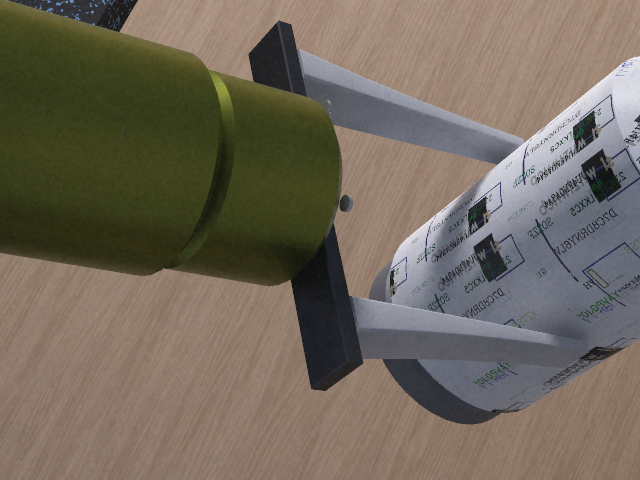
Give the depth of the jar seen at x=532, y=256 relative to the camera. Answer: The camera is 41.0 cm from the jar seen at x=532, y=256.
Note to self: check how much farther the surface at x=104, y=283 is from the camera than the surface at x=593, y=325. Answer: The gap is 115.5 cm.
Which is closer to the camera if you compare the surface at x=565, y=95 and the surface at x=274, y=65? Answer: The surface at x=274, y=65 is in front.
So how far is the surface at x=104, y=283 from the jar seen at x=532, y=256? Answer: That's roughly 120.9 cm.
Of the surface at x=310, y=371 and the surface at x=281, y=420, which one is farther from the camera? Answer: The surface at x=281, y=420, by depth.
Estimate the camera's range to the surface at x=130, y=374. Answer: Roughly 152.2 cm from the viewpoint.
